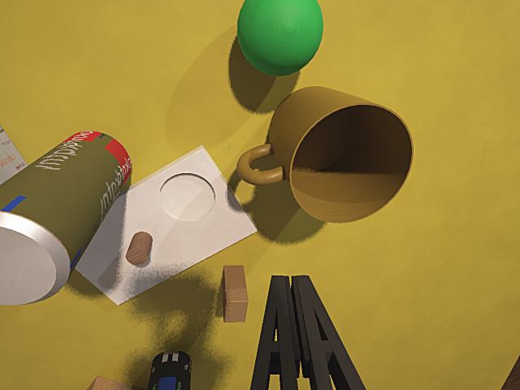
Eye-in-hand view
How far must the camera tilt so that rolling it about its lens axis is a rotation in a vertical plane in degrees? 62
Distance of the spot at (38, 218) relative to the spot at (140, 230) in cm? 14.1
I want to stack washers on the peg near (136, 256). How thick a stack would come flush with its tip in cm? 2.5
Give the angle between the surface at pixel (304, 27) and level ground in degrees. 20
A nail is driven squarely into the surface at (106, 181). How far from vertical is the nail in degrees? 90
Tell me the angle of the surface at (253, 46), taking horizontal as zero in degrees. 53
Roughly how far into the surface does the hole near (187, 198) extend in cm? 0.5
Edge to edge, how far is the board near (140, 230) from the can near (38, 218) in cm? 0.5
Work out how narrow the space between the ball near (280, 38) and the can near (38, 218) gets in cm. 11.8
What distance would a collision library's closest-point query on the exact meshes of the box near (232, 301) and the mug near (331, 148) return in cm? 11.6
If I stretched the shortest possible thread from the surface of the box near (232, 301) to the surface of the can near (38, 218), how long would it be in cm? 12.9
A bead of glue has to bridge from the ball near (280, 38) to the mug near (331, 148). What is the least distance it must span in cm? 1.8
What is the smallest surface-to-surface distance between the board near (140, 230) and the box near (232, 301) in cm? 2.6
